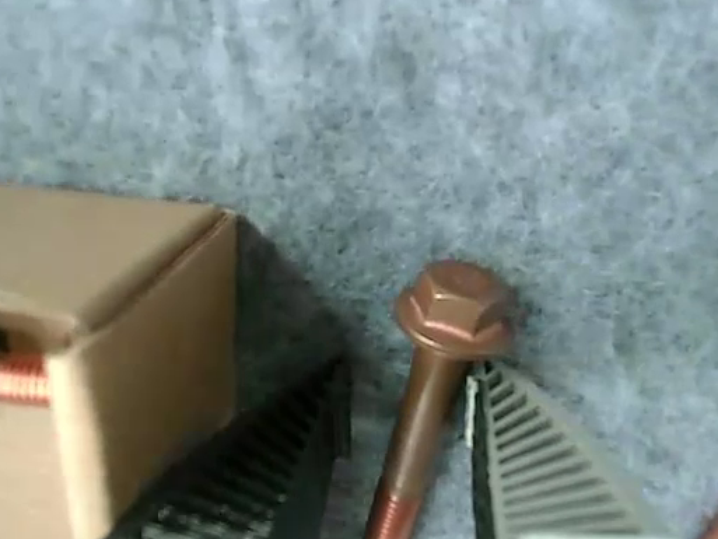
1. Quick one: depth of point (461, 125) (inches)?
4.0
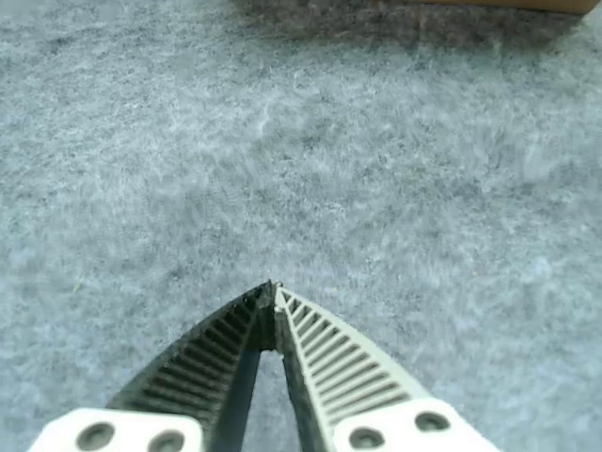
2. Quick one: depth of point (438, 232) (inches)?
5.8
